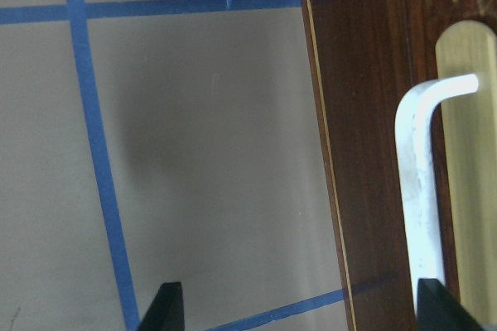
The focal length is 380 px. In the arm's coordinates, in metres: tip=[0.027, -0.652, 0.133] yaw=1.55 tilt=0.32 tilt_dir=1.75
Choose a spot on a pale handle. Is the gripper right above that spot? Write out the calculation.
Pale handle: at (417, 199)
Going straight down, the gripper lands at: (230, 220)
Offset right in the picture ≈ 0.042 m
Offset up in the picture ≈ 0.038 m
Picture right, in the arm's axes = (cos(yaw), sin(yaw)) = (cos(1.55), sin(1.55)) = (0.021, 1.000)
Picture up, in the arm's axes = (-sin(yaw), cos(yaw)) = (-1.000, 0.021)
Move = offset right × picture right + offset up × picture up = 0.042 × (0.021, 1.000) + 0.038 × (-1.000, 0.021) = (-0.037, 0.043) m
Goal = tip + move = (0.027, -0.652) + (-0.037, 0.043) = (-0.010, -0.609) m
Distance to move = √((-0.037)² + 0.043²) = 0.057 m
Lined up (within 0.02 m)? 0.057 ≥ 0.02, so no
